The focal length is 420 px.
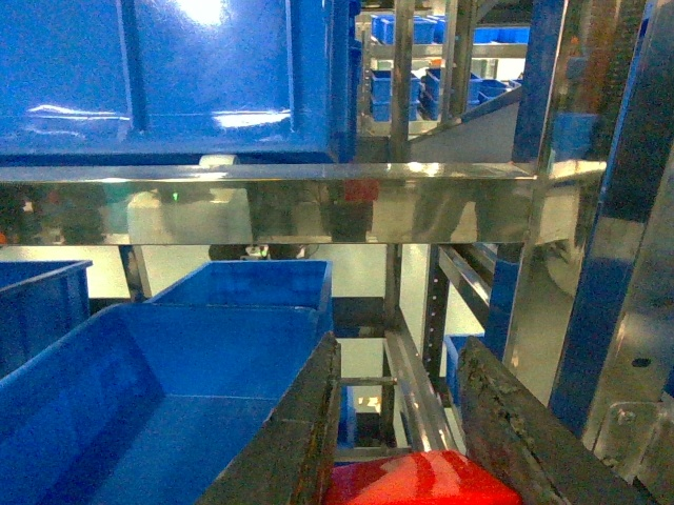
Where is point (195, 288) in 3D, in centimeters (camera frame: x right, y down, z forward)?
(-32.6, 6.0, 93.1)

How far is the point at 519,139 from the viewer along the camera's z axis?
25.6 centimetres

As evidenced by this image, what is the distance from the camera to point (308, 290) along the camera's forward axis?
1054mm

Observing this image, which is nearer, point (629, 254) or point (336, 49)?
point (629, 254)

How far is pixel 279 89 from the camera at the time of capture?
267 mm

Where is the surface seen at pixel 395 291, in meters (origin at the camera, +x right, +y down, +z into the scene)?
(0.123, 0.073, 1.015)

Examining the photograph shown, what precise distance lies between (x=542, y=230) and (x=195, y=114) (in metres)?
0.224

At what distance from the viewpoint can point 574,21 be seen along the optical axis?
0.644ft

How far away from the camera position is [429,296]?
38.88 inches

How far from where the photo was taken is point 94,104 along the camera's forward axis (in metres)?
0.271

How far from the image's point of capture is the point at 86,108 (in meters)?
0.272

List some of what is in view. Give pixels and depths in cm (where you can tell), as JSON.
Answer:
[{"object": "red block", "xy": [421, 480], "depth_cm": 7.0}, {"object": "steel rail", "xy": [274, 205]}]

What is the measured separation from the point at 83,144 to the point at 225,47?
0.115m

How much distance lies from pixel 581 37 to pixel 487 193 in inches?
3.25

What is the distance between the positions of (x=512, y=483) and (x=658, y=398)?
323mm

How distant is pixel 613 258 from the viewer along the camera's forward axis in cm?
23.5

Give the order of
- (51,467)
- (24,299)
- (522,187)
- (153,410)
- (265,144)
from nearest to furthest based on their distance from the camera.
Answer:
(522,187) < (265,144) < (51,467) < (153,410) < (24,299)

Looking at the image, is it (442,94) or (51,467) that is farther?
(442,94)
